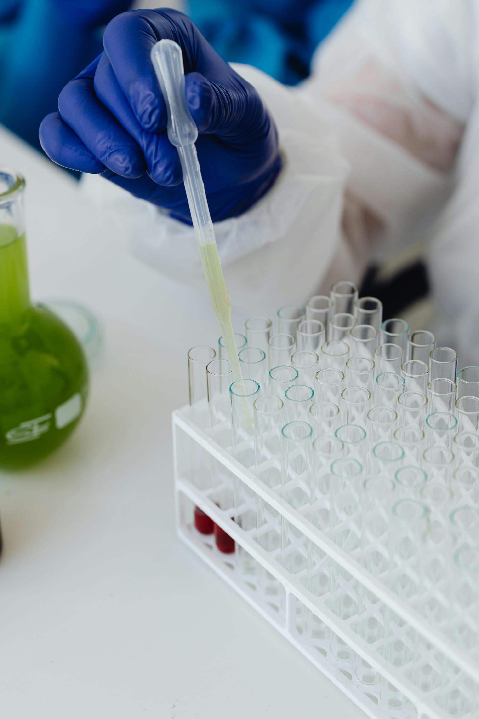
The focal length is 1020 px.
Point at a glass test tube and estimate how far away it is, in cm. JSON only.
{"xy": [268, 438], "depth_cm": 39.1}
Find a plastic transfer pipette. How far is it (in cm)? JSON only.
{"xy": [195, 192], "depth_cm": 38.4}
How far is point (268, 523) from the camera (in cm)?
39.5
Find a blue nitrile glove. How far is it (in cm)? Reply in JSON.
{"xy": [139, 119], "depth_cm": 38.5}
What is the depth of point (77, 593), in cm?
41.1
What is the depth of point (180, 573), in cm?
42.0
